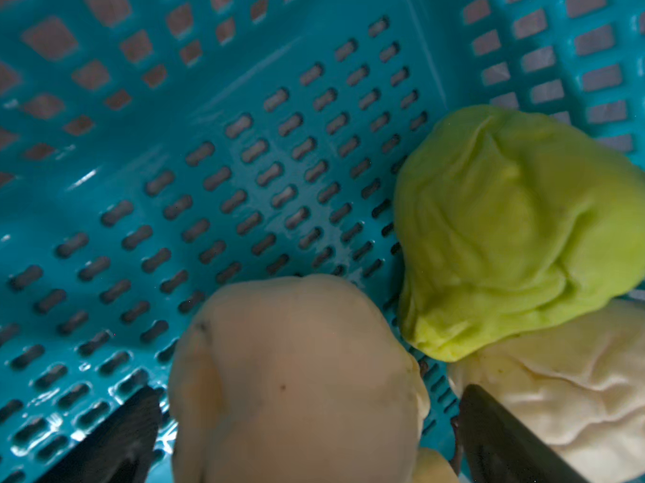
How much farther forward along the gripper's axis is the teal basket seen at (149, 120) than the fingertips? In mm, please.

32

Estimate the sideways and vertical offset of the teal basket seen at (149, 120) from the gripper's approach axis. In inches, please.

left by 1.9, up by 2.8

